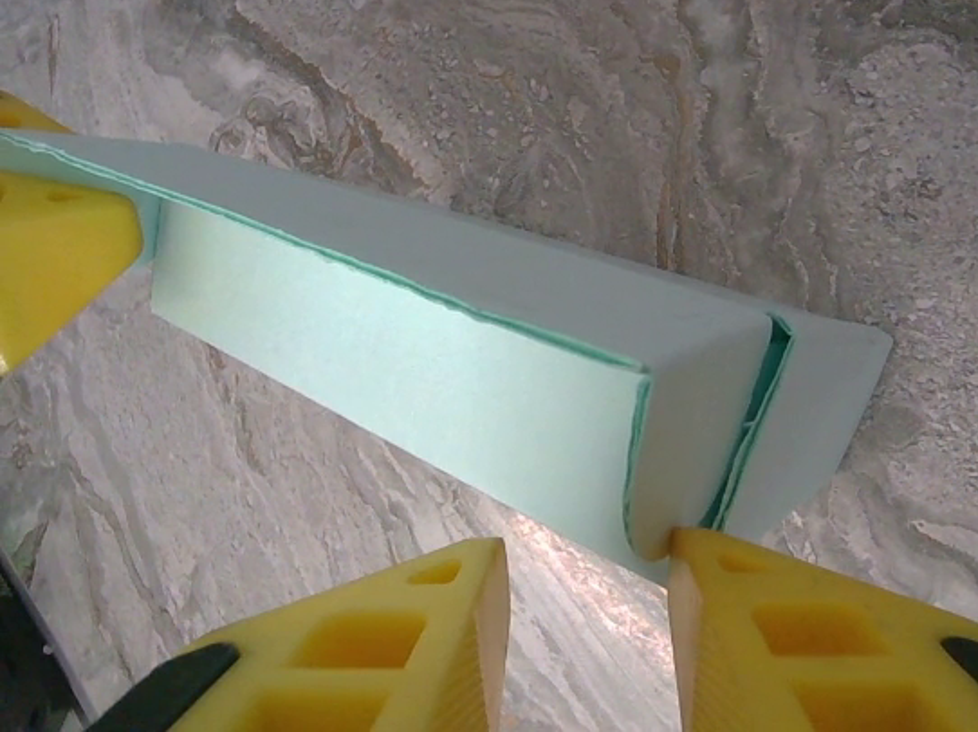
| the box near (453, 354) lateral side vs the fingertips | Left |
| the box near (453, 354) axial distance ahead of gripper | 24 millimeters |
